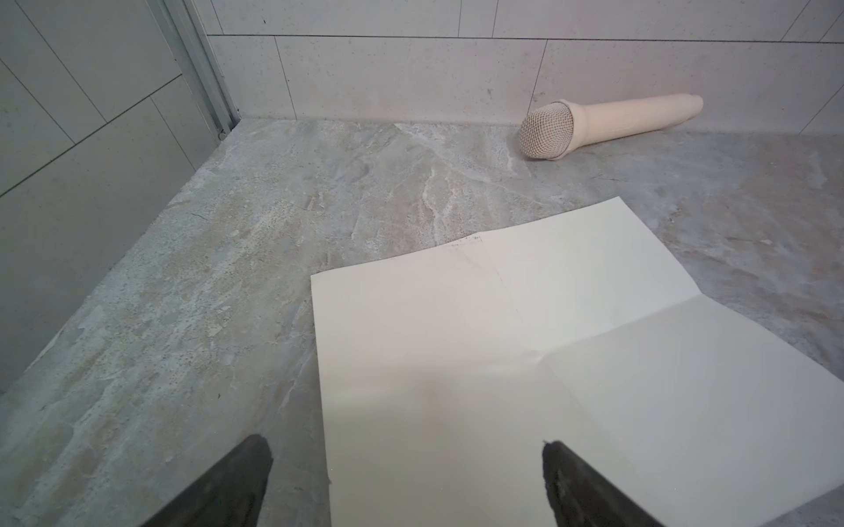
Say how far the tool tip is from the paper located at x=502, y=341. (Unit: inches)
4.4 in
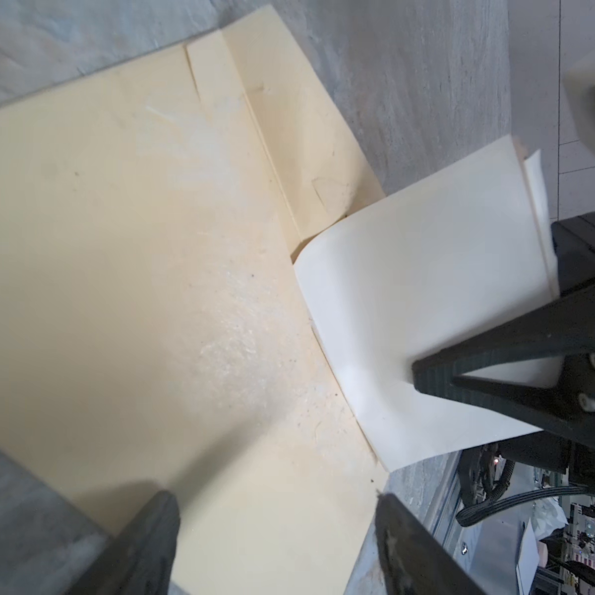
Say how far the tool tip is from the paper located at x=435, y=265. (Unit: inches)
3.9 in
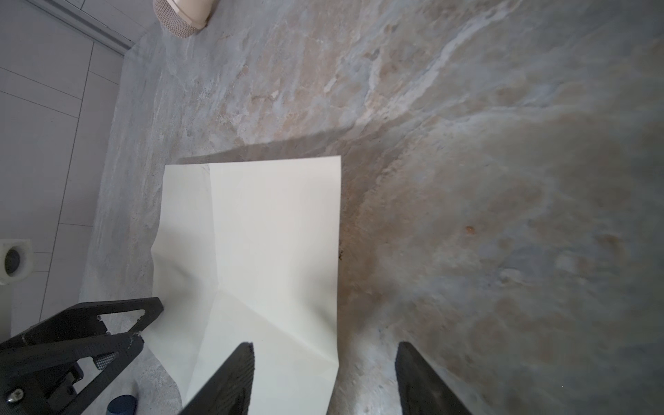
Say how far the tool tip is from the paper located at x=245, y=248. (Unit: inches)
4.2 in
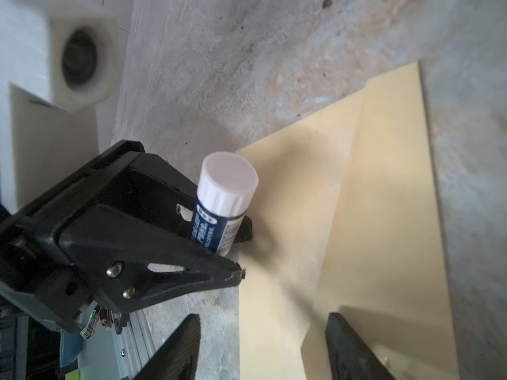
Say how far the tool tip is from the envelope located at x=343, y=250. (Unit: inches)
2.0 in
